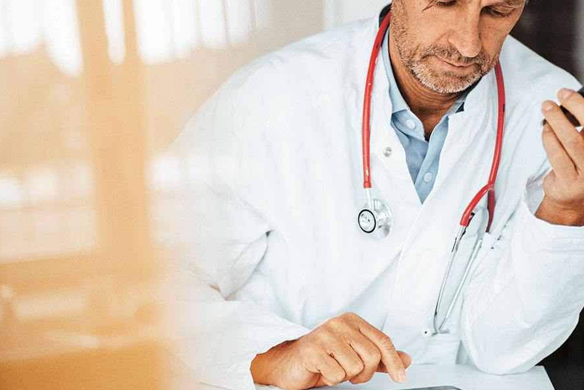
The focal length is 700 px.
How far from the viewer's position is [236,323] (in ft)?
2.53

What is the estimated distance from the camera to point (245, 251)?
92 cm

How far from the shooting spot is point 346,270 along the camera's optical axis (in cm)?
91

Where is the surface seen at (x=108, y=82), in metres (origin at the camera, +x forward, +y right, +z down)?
(0.21, -0.06, -0.03)

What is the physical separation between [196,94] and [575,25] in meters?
4.57

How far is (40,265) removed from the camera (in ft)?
0.65

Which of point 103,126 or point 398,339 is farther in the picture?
point 398,339

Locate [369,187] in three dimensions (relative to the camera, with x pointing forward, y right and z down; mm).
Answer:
(884, 97, -9)

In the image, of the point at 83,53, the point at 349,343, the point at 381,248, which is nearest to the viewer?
the point at 83,53

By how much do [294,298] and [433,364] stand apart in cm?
19

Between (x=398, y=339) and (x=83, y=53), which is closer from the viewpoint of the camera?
(x=83, y=53)

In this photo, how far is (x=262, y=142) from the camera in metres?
0.92

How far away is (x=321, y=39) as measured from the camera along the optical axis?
3.31 feet

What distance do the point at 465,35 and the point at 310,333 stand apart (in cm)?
39

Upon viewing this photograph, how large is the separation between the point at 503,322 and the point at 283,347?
0.27m

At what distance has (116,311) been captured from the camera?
0.72ft

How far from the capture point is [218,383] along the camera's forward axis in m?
0.68

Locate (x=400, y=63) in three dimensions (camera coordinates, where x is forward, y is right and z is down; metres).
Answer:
(0.97, 0.15, -0.18)

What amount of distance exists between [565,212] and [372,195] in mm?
228

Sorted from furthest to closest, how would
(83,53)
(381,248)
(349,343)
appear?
(381,248) → (349,343) → (83,53)

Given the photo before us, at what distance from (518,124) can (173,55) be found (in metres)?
0.83

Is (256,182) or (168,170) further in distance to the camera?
(256,182)

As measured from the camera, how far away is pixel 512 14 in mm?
852
